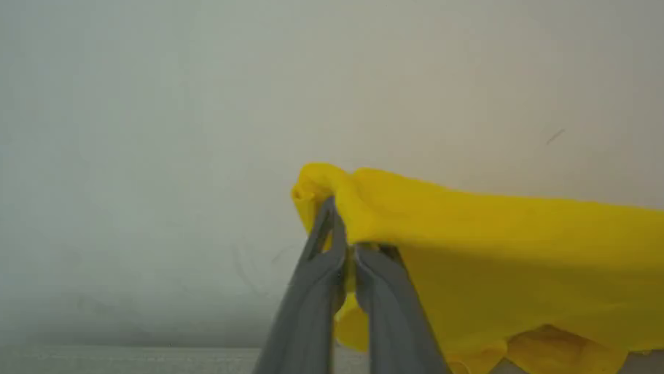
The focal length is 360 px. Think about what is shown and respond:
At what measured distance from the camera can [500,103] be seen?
0.761ft

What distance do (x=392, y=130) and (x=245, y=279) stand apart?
8.57 inches

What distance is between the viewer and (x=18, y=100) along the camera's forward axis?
260 mm

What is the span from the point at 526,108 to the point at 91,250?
403 mm

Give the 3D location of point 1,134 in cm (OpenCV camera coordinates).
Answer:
(-25.2, -4.0, 28.1)

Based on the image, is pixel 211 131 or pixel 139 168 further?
pixel 139 168

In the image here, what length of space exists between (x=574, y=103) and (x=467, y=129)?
95 millimetres

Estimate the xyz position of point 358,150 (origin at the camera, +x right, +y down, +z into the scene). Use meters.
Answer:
(0.019, -0.026, 0.258)

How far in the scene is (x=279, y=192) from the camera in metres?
0.292

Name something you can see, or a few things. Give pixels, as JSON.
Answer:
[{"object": "garment", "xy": [590, 249]}]

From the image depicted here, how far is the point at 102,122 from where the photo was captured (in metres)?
0.265

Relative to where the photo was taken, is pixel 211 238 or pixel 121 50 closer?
pixel 121 50

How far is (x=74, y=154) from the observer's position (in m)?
0.286

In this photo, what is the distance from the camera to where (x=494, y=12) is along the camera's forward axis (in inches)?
9.54

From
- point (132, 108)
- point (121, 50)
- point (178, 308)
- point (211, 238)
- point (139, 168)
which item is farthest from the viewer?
point (178, 308)

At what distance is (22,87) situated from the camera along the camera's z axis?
25.2 cm

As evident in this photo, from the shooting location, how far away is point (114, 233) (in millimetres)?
343

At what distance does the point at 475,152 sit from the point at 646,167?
130mm
